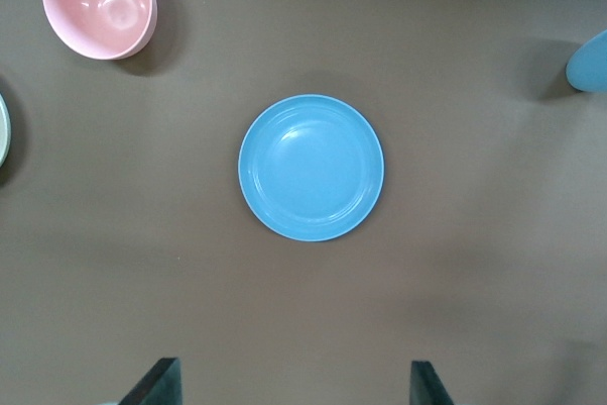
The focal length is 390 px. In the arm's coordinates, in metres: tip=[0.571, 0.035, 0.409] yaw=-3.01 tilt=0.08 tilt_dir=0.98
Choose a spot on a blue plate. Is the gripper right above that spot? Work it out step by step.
Blue plate: pixel (310, 166)
Where the gripper would land: (329, 220)
Offset right in the picture: about -0.027 m
Offset up in the picture: about 0.077 m
Picture right, in the arm's axes = (cos(yaw), sin(yaw)) = (cos(-3.01), sin(-3.01)) = (-0.991, -0.131)
Picture up, in the arm's axes = (-sin(yaw), cos(yaw)) = (0.131, -0.991)
Move = offset right * picture right + offset up * picture up = -0.027 * (-0.991, -0.131) + 0.077 * (0.131, -0.991) = (0.037, -0.073) m
Target = tip + move = (0.571, 0.035) + (0.037, -0.073) = (0.608, -0.038) m
Length of the move = sqrt(0.037^2 + (-0.073)^2) = 0.082 m
Lined up (within 0.02 m)? 0.082 >= 0.02, so no
